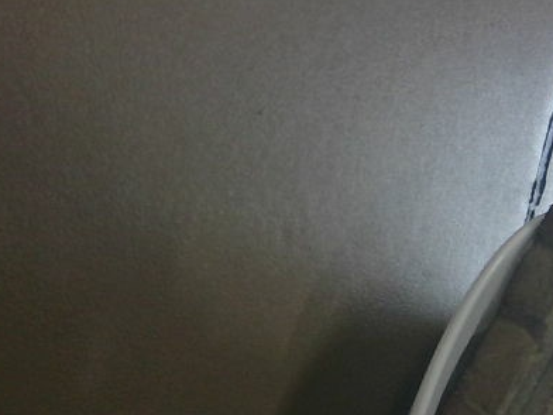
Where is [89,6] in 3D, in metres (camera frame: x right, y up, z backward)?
(-0.035, 0.038, -0.130)

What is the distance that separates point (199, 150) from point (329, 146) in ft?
0.142

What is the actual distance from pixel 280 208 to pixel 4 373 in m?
0.073

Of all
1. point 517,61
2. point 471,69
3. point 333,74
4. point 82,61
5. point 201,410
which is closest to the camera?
point 82,61

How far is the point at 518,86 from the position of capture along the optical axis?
25.1 centimetres

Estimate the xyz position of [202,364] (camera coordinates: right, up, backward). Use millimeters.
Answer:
(-17, -37, -154)

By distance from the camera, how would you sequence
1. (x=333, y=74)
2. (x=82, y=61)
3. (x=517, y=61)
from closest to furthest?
(x=82, y=61)
(x=333, y=74)
(x=517, y=61)

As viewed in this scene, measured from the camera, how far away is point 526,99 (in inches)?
10.16

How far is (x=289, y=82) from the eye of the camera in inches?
6.57

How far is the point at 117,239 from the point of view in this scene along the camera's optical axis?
137mm

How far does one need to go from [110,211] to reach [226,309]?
0.039 meters

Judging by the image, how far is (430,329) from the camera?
22.1 cm

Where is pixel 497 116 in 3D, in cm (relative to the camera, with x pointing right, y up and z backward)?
(8.3, 3.4, -24.2)

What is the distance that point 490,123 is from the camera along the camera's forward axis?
0.783 feet

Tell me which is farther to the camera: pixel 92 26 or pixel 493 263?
pixel 493 263

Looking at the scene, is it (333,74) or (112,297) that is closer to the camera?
(112,297)

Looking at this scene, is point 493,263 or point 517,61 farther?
point 517,61

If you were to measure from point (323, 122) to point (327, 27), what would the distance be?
0.082 feet

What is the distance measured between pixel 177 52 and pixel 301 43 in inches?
1.49

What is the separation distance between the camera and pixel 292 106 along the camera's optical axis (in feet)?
0.552

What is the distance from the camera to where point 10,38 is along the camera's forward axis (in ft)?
0.395

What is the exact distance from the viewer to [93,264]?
0.440 feet

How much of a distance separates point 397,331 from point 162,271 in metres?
0.092
